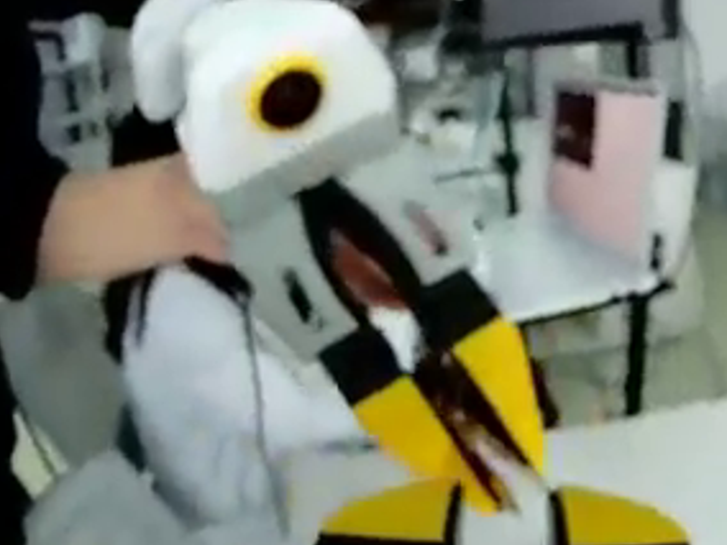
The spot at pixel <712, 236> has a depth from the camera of 3.18 m.
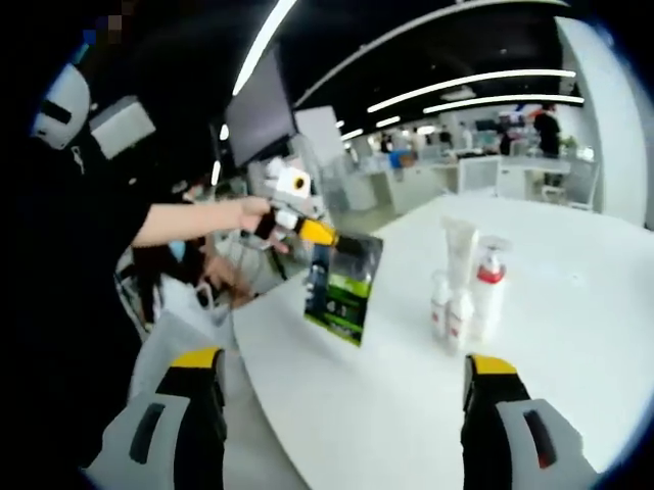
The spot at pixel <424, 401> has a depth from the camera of 0.23 m.
